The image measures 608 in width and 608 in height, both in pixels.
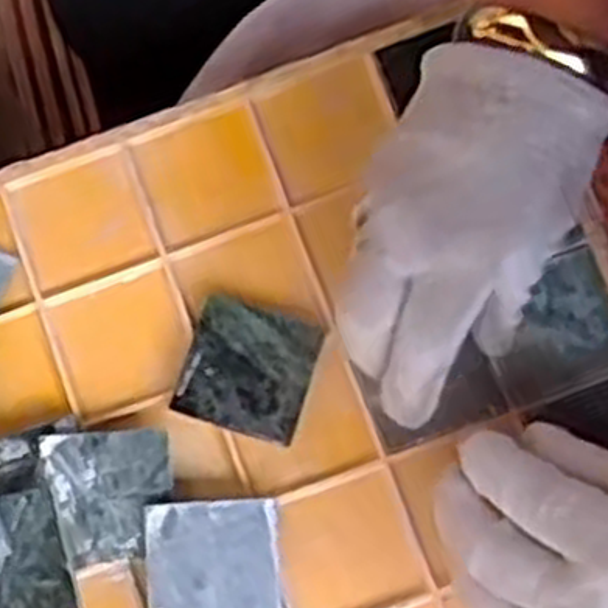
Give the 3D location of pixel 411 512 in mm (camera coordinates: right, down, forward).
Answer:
(40, 78, 437)

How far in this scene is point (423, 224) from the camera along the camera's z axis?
0.371m

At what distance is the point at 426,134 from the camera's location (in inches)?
15.39

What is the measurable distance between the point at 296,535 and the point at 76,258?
5.43 inches

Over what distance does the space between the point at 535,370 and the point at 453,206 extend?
0.102 meters

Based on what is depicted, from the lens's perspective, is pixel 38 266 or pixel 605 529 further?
pixel 38 266

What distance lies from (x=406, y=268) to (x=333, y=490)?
10.2 centimetres

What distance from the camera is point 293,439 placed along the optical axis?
1.433 feet

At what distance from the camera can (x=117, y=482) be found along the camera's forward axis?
1.408 feet

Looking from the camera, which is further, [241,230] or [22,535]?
[241,230]

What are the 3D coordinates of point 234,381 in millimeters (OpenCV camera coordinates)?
(-26, 29, 441)

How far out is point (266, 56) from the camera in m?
0.551

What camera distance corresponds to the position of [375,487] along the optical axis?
440mm

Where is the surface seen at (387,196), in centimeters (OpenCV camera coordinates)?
(2.7, -3.4, 38.4)

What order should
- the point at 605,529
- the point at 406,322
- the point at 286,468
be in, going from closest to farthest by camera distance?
the point at 605,529, the point at 406,322, the point at 286,468

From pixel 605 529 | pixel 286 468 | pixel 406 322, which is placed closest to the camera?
pixel 605 529

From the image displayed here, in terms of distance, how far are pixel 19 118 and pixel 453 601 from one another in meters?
0.358

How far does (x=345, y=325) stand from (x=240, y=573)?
100 millimetres

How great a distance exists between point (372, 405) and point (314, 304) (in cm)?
4.4

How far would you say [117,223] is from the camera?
46.6 cm

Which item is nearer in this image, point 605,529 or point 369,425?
point 605,529

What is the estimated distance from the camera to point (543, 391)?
17.46 inches

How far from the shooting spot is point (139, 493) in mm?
429
